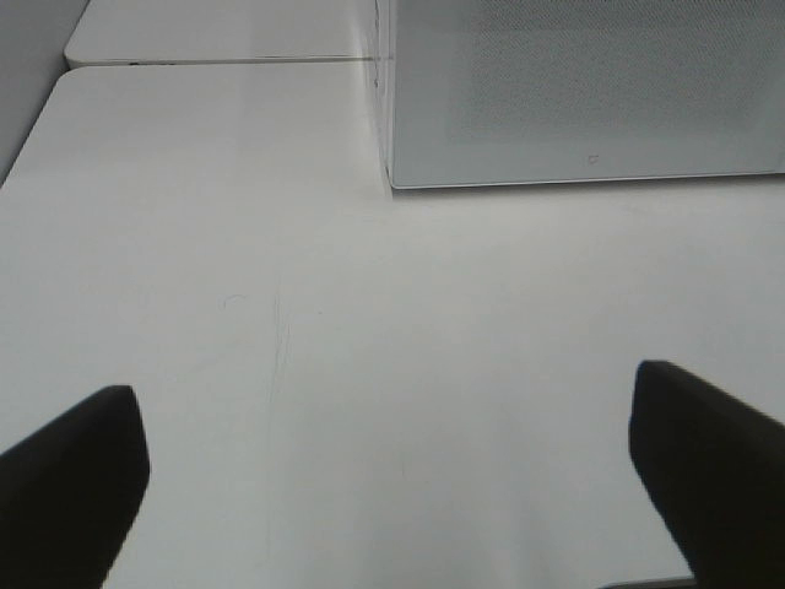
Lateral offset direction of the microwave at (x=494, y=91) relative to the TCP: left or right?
I'd say right.

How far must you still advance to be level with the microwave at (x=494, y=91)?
Approx. 387 mm.

